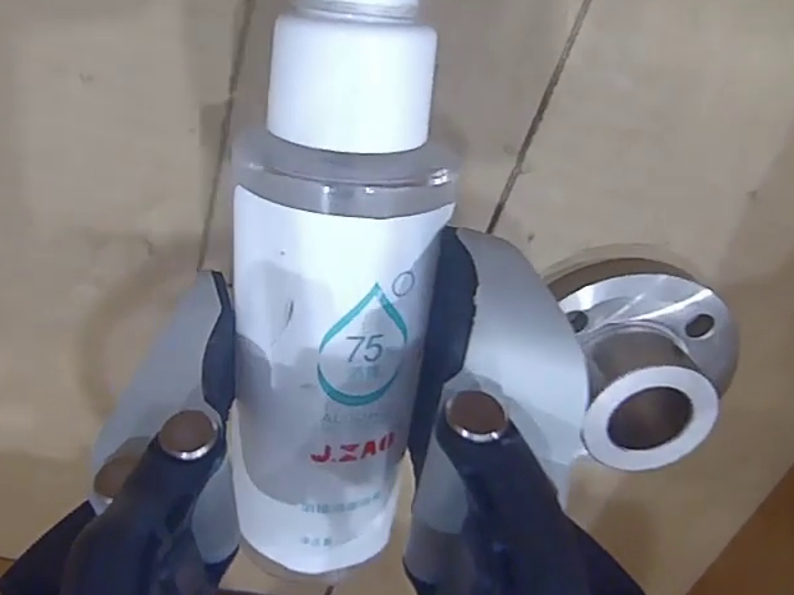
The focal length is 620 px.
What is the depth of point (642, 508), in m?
0.174
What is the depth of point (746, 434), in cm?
16.1
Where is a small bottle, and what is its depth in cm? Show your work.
Pixel: (345, 198)
Edge pixels: (236, 187), (456, 187)
Size in pixels = 456 - 236 = 220 px
Physical size ≈ 3.6 cm
Depth = focal length * physical size / size in pixels = 620 * 3.6 / 220 = 10.1 cm
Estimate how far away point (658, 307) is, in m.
0.132
